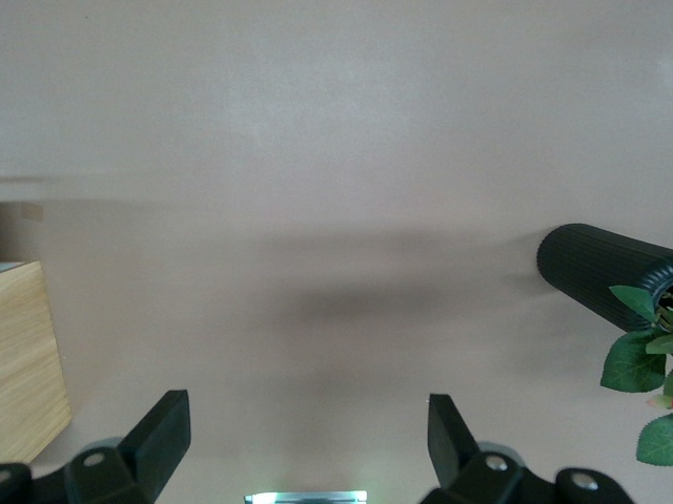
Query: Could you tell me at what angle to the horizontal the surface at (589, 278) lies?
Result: Approximately 90°
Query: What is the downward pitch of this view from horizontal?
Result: Approximately 77°
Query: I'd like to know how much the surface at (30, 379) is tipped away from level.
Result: Approximately 83°
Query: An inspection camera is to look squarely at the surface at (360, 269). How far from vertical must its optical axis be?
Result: Approximately 0°
